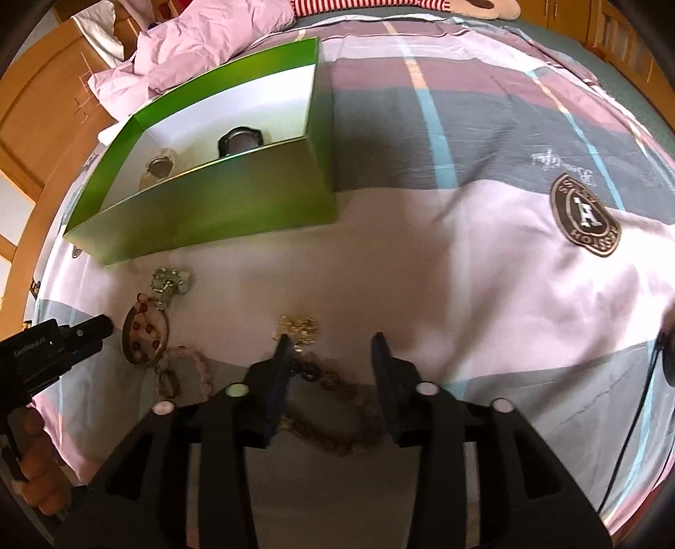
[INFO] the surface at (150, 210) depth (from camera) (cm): 14.3
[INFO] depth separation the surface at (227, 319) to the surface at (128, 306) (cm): 2.5
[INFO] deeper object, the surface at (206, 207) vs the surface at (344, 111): surface at (344, 111)
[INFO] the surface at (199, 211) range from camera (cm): 15.1
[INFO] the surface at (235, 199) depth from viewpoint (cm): 14.4
